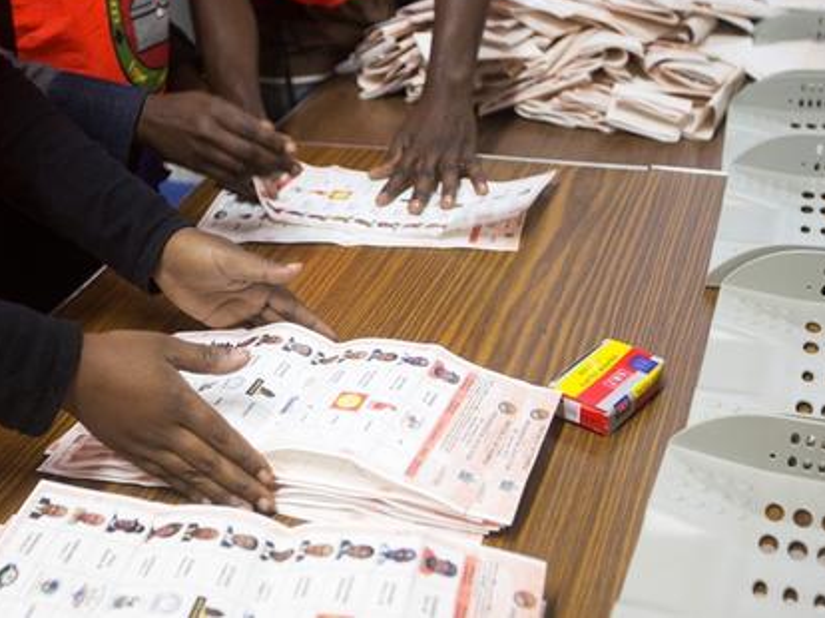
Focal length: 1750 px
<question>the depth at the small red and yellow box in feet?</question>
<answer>3.6</answer>
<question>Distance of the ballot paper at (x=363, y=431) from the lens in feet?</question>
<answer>3.5</answer>
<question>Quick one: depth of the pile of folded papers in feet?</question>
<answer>5.1</answer>
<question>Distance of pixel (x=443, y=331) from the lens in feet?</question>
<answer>3.9</answer>
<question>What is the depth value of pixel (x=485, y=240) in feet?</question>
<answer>4.3</answer>
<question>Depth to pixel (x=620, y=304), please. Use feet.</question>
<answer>4.0</answer>
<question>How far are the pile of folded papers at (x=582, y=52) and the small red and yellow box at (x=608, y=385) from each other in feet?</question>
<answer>1.8</answer>
